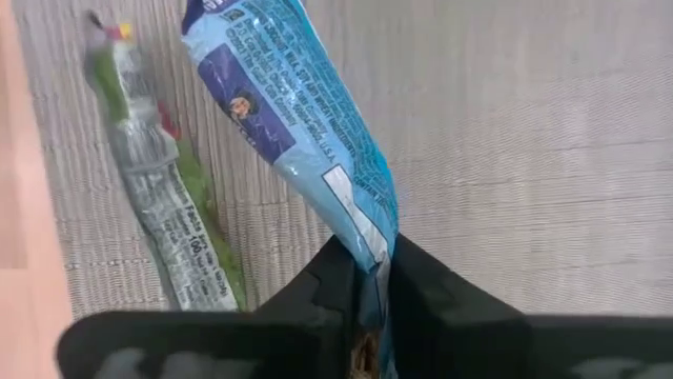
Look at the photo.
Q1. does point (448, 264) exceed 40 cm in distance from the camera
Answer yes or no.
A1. No.

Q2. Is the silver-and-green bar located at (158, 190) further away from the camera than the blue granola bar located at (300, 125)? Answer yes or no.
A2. Yes.

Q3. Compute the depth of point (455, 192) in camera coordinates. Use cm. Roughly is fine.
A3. 15

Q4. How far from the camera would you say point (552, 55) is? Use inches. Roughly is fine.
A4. 6

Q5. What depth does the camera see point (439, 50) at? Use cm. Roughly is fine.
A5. 14

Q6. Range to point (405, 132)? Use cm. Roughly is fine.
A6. 15

